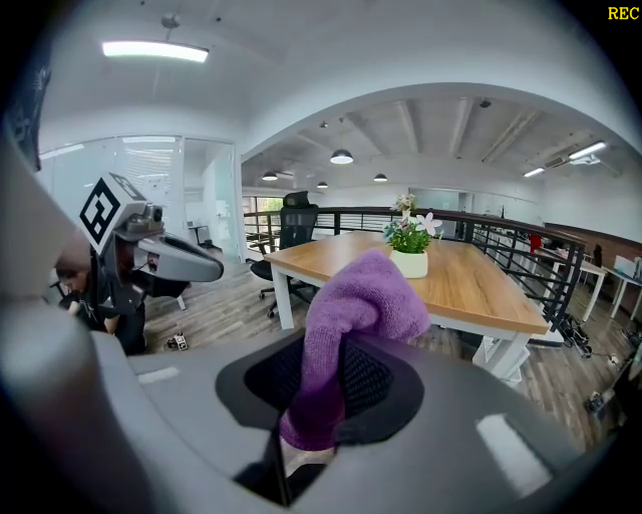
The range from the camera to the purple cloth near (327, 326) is 9 centimeters.
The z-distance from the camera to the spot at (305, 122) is 159 centimeters.
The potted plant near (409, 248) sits 43 centimeters from the camera.
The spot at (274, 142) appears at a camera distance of 208 centimeters.
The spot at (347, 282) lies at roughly 10 centimeters from the camera.
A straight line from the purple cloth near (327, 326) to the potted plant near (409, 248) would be 43 centimeters long.
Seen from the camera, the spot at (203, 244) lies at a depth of 426 centimeters.
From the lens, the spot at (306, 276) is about 54 centimeters away.
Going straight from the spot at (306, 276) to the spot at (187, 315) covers 165 centimeters.
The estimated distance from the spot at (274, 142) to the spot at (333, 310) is 285 centimeters.
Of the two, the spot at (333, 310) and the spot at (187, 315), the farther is the spot at (187, 315).
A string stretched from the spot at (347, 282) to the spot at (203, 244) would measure 580 centimeters.
